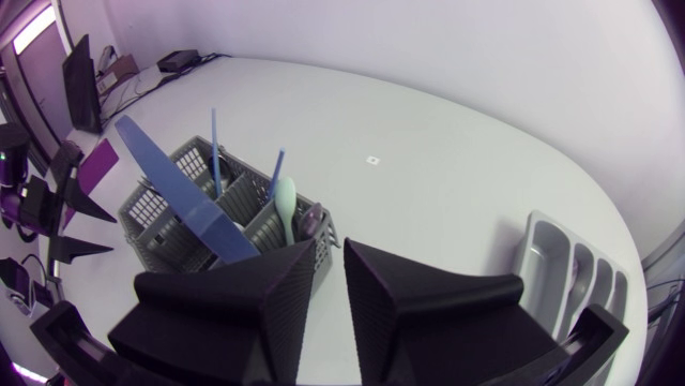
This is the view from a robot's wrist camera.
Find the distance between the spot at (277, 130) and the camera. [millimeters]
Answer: That's 459 mm.
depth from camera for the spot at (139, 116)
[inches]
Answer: About 23 in from the camera.
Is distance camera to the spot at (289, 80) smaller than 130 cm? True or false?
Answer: True.
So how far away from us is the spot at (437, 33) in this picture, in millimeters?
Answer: About 416 mm.
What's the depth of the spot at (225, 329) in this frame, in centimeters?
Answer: The spot at (225, 329) sits about 4 cm away.
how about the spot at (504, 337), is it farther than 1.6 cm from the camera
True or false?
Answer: True.
